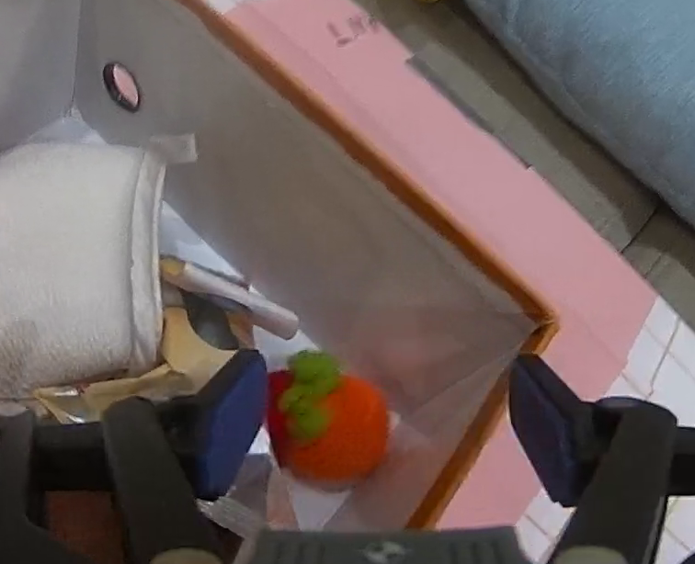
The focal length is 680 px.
Which one is less deep in the scene, the white towel seen at (32,265) or the pink sheet seen at (475,174)? white towel
The orange-rimmed box seen at (383,184) is how far from the camera, in m? Leave out the unit. 0.198
From the camera, how far is the point at (364,385), in m? Leave out the unit. 0.234
How much distance lies between the orange-rimmed box seen at (383,184) and the white towel seen at (32,265), point to point, in m? Leave out the unit. 0.106
